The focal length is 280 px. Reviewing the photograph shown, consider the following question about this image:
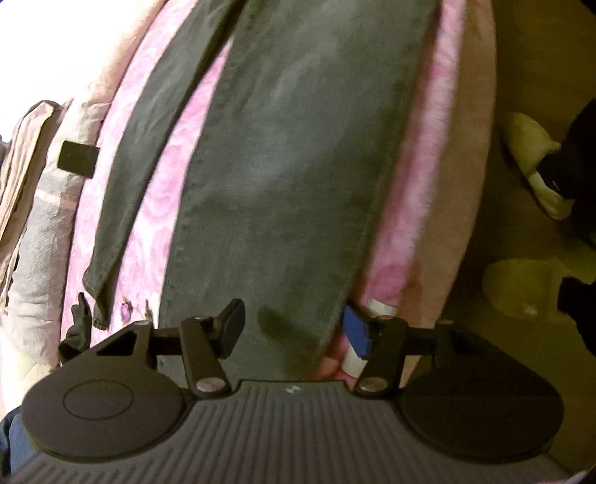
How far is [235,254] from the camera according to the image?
0.689 feet

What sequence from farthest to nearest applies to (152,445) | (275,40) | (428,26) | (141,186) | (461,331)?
1. (141,186)
2. (275,40)
3. (428,26)
4. (461,331)
5. (152,445)

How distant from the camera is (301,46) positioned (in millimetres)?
197

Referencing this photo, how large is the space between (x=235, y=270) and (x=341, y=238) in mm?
88

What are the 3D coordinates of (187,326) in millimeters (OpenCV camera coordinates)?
(-41, 31, 94)

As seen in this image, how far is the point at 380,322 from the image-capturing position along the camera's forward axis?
10.2cm

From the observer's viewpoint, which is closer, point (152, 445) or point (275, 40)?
point (152, 445)

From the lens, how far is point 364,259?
6.37 inches

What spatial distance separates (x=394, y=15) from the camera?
15.3 centimetres

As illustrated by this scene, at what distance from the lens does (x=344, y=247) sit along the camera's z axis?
0.543 ft

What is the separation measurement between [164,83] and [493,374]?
1.511 feet

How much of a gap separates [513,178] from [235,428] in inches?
31.82

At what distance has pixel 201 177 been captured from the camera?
24.0cm

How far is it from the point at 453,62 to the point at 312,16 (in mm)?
138

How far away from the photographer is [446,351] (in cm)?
7.1

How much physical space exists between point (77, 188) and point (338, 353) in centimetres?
72.0

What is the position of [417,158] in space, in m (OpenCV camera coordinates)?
(0.071, -0.051, 0.148)

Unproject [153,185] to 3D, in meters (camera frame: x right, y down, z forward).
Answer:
(-0.173, -0.069, 0.299)

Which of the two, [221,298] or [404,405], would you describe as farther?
[221,298]

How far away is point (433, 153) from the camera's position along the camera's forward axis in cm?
14.4

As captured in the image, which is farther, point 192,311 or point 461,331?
point 192,311

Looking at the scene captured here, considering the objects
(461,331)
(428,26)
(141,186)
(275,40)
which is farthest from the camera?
(141,186)

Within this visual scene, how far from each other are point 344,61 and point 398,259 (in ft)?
0.487
